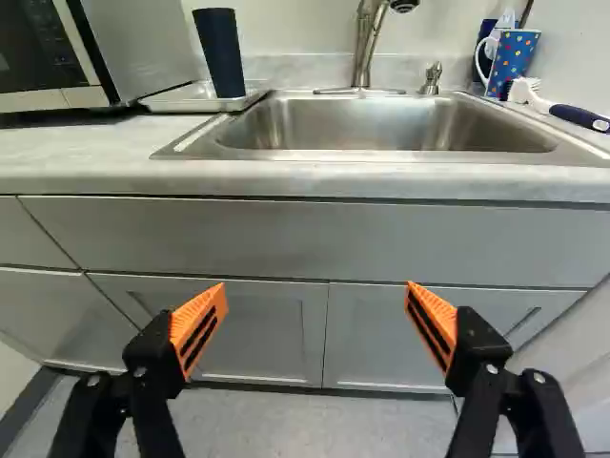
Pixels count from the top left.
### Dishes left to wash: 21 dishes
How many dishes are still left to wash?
21 dishes

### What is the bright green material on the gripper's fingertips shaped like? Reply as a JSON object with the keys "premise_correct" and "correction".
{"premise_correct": false, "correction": "The gripper's fingertips are orange, not bright green."}

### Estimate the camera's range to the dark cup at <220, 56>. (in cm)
about 47.7 cm

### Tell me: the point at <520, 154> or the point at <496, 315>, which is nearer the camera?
the point at <520, 154>

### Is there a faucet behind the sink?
Yes, there is.

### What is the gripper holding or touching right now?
The gripper is open and isn't holding or touching anything.

